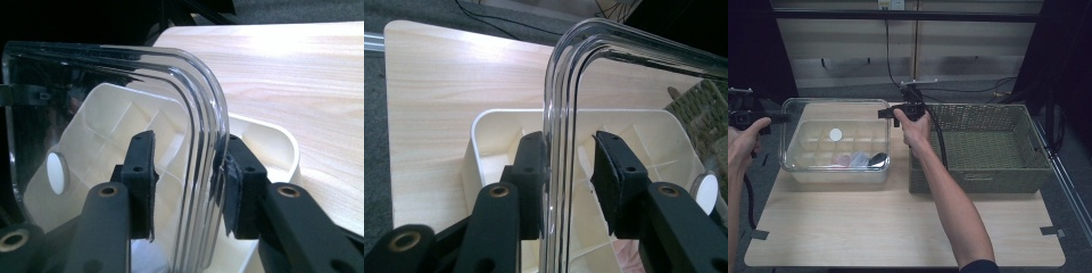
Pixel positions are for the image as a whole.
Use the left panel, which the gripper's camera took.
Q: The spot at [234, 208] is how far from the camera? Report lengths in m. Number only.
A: 0.082
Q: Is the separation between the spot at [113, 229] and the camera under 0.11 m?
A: Yes.
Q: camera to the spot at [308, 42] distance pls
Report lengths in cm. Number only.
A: 29.8
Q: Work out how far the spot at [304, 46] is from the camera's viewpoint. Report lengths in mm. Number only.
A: 299
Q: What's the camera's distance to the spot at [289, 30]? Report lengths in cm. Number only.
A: 32.0
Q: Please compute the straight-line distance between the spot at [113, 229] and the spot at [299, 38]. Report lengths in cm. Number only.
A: 32.8
